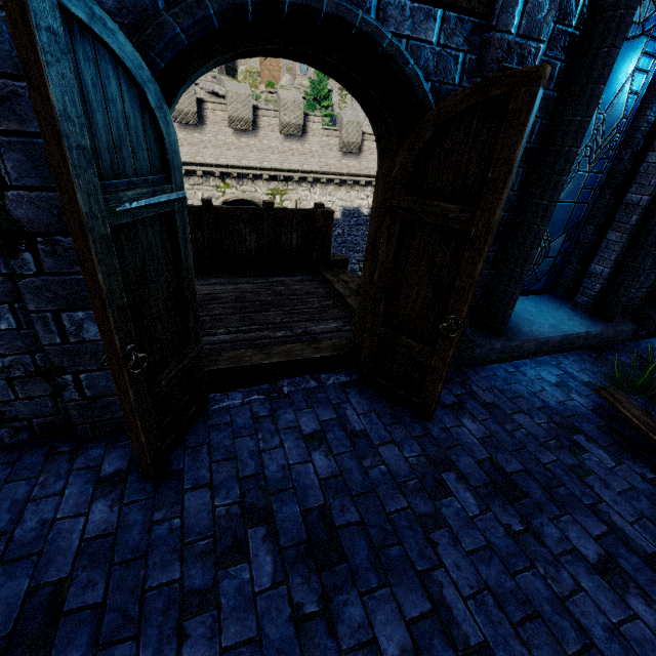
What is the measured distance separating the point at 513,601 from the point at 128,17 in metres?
3.79

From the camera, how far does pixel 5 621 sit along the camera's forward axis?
162 cm

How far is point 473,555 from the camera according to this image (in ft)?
6.87

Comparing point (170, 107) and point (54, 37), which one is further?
point (170, 107)

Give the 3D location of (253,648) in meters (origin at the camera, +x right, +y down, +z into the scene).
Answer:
(-0.37, 1.58, 1.62)

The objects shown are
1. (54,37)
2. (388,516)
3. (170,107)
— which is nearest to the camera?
(54,37)

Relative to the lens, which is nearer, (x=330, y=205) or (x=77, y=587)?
(x=77, y=587)

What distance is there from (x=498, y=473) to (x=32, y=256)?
356 cm

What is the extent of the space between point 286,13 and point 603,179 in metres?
3.81

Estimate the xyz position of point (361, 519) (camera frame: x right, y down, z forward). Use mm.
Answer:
(226, 1299, 2229)

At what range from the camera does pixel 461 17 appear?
7.13ft

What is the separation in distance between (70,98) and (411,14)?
2.03 meters

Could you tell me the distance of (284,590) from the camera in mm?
1838

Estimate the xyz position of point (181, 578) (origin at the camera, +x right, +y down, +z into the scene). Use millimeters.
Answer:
(-821, 1409, 1845)

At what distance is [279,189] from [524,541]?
2325 centimetres

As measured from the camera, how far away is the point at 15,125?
5.29 ft

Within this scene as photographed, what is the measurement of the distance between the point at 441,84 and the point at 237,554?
11.1 feet

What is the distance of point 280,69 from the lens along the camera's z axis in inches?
2120

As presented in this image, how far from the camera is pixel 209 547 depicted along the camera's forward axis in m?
1.99

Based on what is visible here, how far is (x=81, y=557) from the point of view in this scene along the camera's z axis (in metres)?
1.89

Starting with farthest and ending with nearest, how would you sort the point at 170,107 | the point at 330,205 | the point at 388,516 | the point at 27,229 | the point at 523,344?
the point at 330,205
the point at 523,344
the point at 388,516
the point at 170,107
the point at 27,229

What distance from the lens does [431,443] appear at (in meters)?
2.87

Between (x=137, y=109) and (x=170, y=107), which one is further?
(x=170, y=107)
